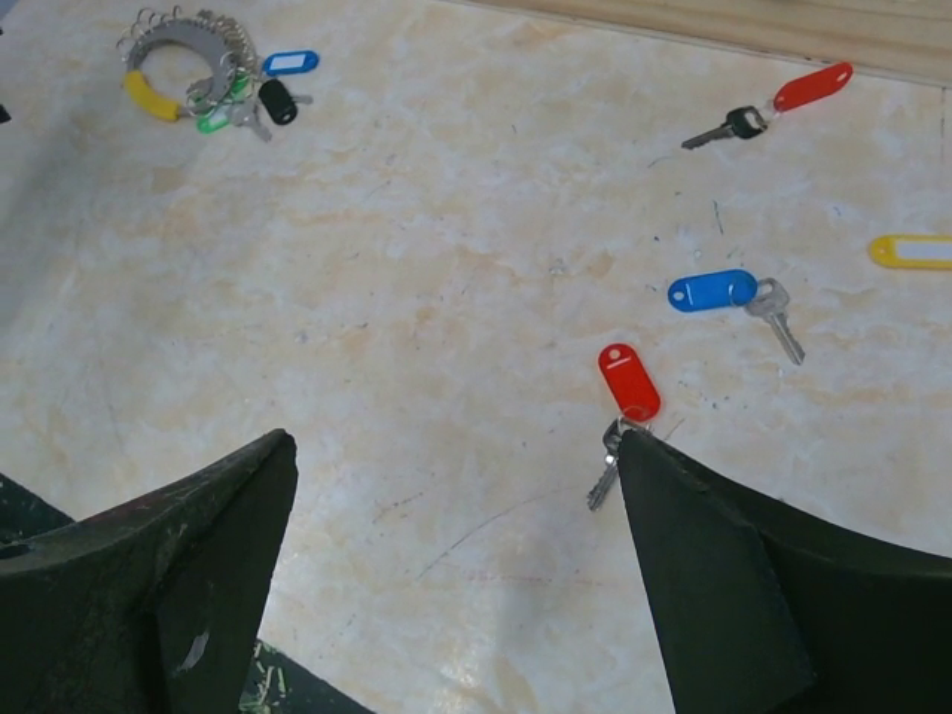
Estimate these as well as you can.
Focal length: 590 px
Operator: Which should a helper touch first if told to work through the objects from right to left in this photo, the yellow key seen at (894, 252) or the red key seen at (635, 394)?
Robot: The yellow key
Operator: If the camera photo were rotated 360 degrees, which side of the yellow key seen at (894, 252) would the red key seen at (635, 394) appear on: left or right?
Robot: Left
